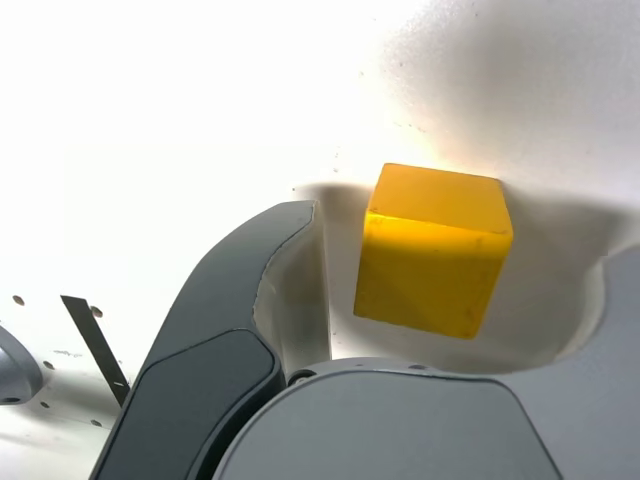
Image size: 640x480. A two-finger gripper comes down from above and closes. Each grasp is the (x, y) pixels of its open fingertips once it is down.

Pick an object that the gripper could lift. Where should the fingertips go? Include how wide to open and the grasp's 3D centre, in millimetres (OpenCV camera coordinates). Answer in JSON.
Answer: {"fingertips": [[342, 218], [520, 245]], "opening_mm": 63, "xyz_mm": [40, -3, 142]}

